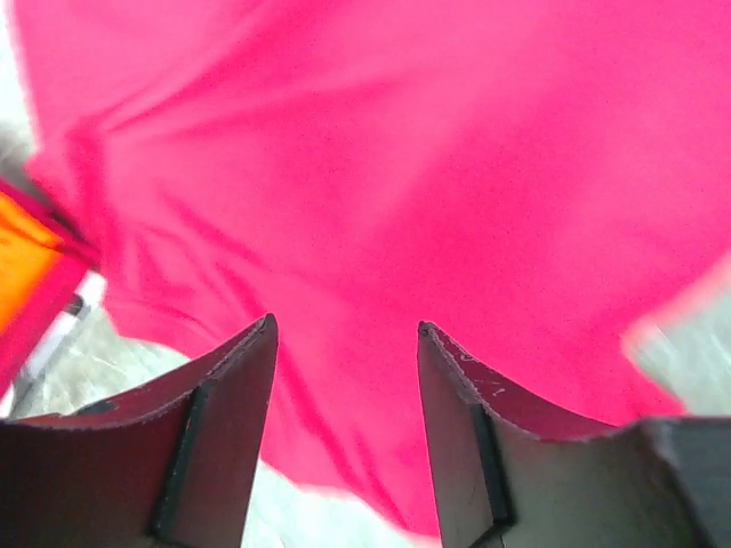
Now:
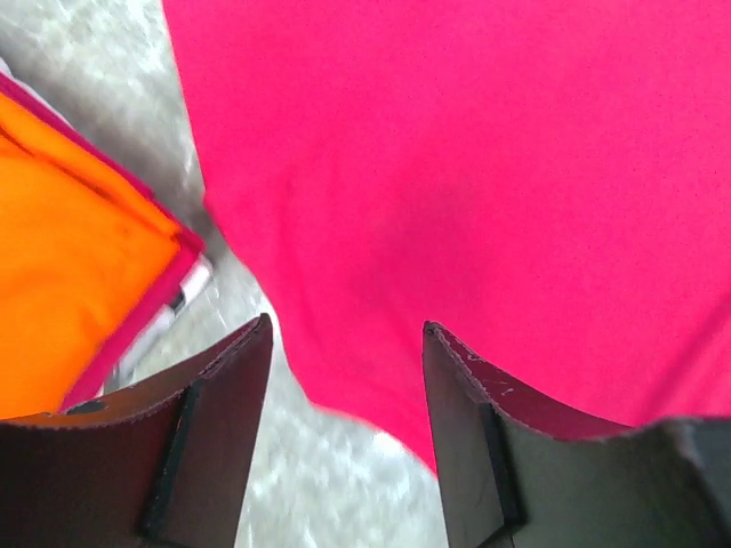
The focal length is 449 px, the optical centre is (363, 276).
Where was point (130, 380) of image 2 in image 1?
[43, 384]
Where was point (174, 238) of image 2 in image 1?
[57, 248]
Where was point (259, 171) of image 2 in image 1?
[145, 190]
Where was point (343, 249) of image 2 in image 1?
[222, 252]
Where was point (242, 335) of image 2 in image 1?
on the gripper
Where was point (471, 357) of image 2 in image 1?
on the gripper
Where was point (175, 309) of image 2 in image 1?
[77, 315]
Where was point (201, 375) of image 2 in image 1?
on the gripper
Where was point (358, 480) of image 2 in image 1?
hidden
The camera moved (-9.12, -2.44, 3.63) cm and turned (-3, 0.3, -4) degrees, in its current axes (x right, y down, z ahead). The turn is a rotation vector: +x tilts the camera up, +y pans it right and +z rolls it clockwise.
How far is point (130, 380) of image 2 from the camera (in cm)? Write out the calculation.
Same point in image 1: (43, 384)
Lens distortion: small
Without the rotation = (43, 384) rotated by (3, -0.3, 4) degrees = (37, 337)
Disparity in x = 37 − 130 = -93 px
Pixels from centre = 37 − 363 = -326 px
Depth = (focal length × move right − pixels from centre × move ahead) ÷ disparity = (449 × (-9.12) − (-326) × 3.63) ÷ (-93) = (-4094.88 − (-1183.38)) ÷ (-93) = -2911.5 ÷ (-93) = 31.3 cm
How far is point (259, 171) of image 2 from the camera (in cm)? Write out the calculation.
Same point in image 1: (145, 190)
Lens distortion: small
Without the rotation = (145, 190) rotated by (3, -0.3, 4) degrees = (147, 150)
Disparity in x = 147 − 259 = -112 px
Pixels from centre = 147 − 363 = -216 px
Depth = (focal length × move right − pixels from centre × move ahead) ÷ disparity = (449 × (-9.12) − (-216) × 3.63) ÷ (-112) = (-4094.88 − (-784.08)) ÷ (-112) = -3310.8 ÷ (-112) = 29.6 cm
